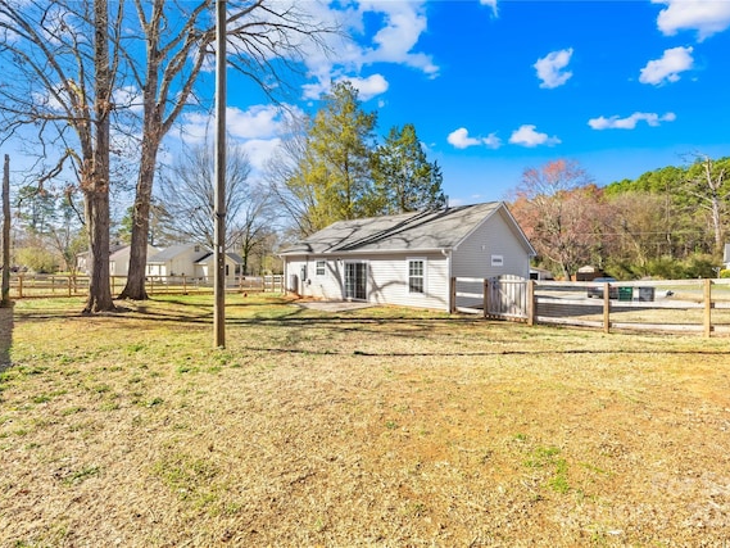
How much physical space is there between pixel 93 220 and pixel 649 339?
14.7 meters

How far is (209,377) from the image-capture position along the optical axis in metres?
5.54

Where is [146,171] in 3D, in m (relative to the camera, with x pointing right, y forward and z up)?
(-8.00, 14.73, 3.77)

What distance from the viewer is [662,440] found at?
3.40m

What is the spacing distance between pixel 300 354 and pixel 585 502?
5122 millimetres

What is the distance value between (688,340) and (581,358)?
10.4 feet

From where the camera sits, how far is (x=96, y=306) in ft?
40.3

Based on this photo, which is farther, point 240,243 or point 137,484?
point 240,243

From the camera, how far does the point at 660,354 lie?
21.8 ft

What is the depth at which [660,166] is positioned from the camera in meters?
47.0

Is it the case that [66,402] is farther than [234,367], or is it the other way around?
[234,367]

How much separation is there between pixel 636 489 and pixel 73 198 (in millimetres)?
14838

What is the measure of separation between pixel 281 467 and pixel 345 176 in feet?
80.0

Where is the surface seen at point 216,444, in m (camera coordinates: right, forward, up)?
(-1.29, 3.48, -1.49)

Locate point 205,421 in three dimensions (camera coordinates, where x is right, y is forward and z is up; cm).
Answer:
(-159, 401, -148)

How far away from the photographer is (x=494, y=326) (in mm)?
10357

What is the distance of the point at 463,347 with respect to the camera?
302 inches

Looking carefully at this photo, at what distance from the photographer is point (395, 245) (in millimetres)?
14759

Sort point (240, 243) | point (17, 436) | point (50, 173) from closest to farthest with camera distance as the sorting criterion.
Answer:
point (17, 436), point (50, 173), point (240, 243)

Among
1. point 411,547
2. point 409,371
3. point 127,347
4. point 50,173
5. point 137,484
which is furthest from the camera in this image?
point 50,173

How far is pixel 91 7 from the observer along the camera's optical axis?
35.4 ft

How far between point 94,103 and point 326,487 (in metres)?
12.5
